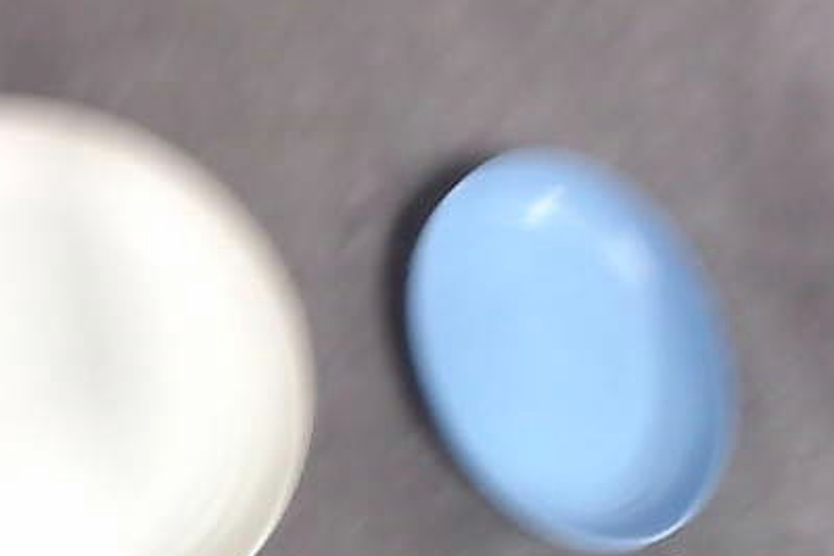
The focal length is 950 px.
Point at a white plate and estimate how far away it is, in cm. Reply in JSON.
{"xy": [13, 364], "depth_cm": 35.9}
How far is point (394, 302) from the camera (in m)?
0.453
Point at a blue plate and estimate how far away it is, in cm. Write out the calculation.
Position in the image: (569, 345)
Edge pixels: (480, 168), (664, 536)
Span in the image = √((664 - 480)² + (536 - 168)²) = 411 px
Actual span ≈ 20.0 cm
Depth = focal length × actual span / span in the image = 950 × 20.0 / 411 = 46.2 cm
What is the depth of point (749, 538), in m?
0.529
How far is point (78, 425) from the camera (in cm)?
36.4
